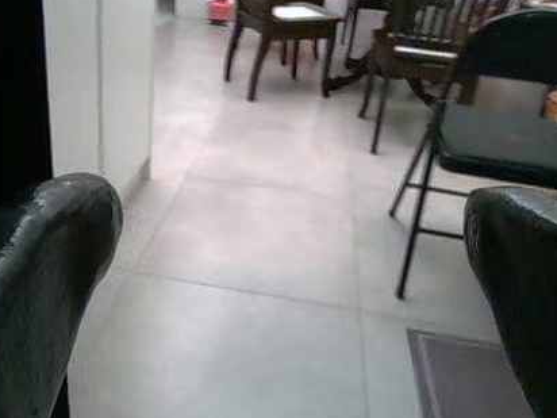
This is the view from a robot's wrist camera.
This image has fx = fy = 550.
For this image, determine the depth of the spot at pixel (88, 276).
The camera's distance to the spot at pixel (88, 276) comes out to 90 millimeters.

Estimate depth: the spot at pixel (517, 192).
The spot at pixel (517, 192) appears at a camera distance of 102 millimeters.

I need to know which is nearer the camera, the spot at pixel (65, 318) or the spot at pixel (483, 259).
Depth-wise, of the spot at pixel (65, 318) and the spot at pixel (483, 259), the nearer is the spot at pixel (65, 318).

what depth is the spot at pixel (496, 314) at
From where the picture was taken, the spot at pixel (496, 314) is about 106 millimeters away.

